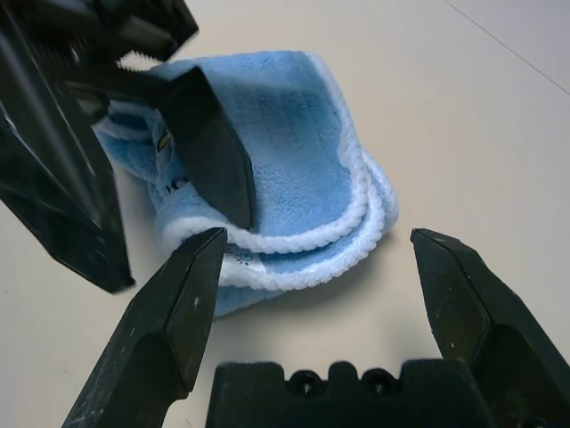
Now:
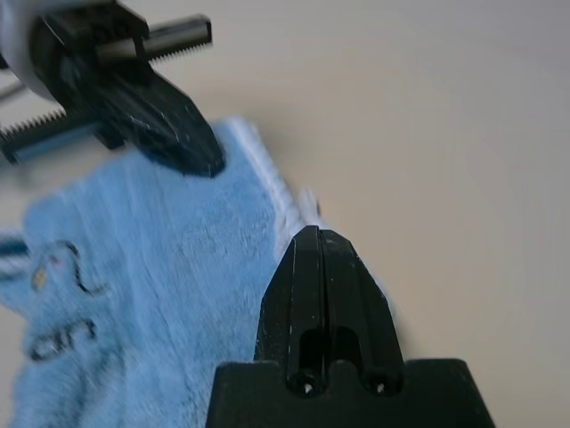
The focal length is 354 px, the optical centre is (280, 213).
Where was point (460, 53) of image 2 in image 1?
[465, 37]
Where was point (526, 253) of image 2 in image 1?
[484, 204]
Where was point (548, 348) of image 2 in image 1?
[485, 260]
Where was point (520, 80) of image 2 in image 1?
[505, 75]
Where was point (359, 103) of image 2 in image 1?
[382, 64]
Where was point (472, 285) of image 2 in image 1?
[448, 218]
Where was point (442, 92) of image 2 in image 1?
[446, 70]
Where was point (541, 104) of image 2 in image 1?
[516, 99]
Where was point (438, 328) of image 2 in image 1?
hidden
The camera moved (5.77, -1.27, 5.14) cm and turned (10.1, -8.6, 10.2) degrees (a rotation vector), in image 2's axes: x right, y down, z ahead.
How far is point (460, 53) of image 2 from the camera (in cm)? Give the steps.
Match in image 1: (465, 37)
Lens distortion: small
Without the rotation = (465, 37) rotated by (-10.1, 8.6, -10.2) degrees = (490, 64)
Parallax in x = 490 - 460 = 30 px
Pixels from centre = 490 - 280 = 210 px
Depth = (focal length * move right - pixels from centre * move ahead) / parallax = (354 * 5.77 - 210 * 5.14) / 30 = (2042.58 - 1079.4) / 30 = 963.18 / 30 = 32.1 cm
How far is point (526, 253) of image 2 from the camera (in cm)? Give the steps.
Match in image 1: (484, 204)
Lens distortion: small
Without the rotation = (484, 204) rotated by (-10.1, 8.6, -10.2) degrees = (563, 224)
Parallax in x = 563 - 526 = 37 px
Pixels from centre = 563 - 280 = 283 px
Depth = (focal length * move right - pixels from centre * move ahead) / parallax = (354 * 5.77 - 283 * 5.14) / 37 = (2042.58 - 1454.62) / 37 = 587.96 / 37 = 15.9 cm
